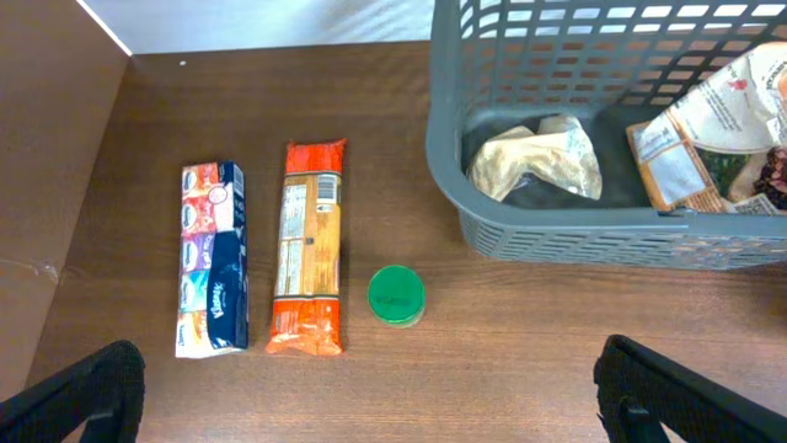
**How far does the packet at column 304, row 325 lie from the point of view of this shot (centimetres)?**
50.7

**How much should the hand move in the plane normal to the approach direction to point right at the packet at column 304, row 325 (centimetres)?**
left 11.4, down 26.8

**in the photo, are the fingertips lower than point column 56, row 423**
no

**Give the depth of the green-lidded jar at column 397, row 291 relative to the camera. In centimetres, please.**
45.6

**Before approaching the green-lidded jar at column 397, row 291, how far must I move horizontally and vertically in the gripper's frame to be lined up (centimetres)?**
right 0.4, down 19.8

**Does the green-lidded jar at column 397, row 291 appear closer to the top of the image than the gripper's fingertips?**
yes

